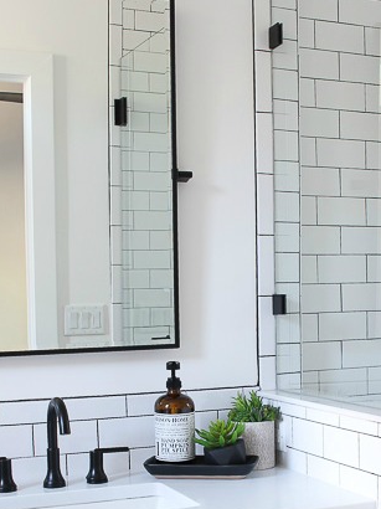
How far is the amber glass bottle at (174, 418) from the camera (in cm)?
205.1
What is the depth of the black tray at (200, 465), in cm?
200.8
